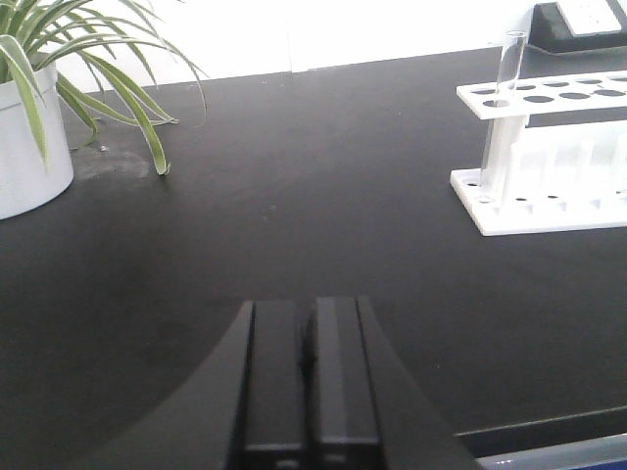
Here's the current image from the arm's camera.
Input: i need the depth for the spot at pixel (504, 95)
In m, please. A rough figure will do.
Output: 0.39 meters
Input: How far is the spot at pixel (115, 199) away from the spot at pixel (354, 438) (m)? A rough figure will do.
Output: 0.48 meters
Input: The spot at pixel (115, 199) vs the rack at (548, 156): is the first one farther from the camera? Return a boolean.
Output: True
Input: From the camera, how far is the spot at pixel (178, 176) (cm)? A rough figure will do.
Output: 54 centimeters
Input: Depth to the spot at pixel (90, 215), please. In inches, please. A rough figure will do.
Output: 19 inches
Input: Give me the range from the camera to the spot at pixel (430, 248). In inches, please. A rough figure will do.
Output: 15 inches
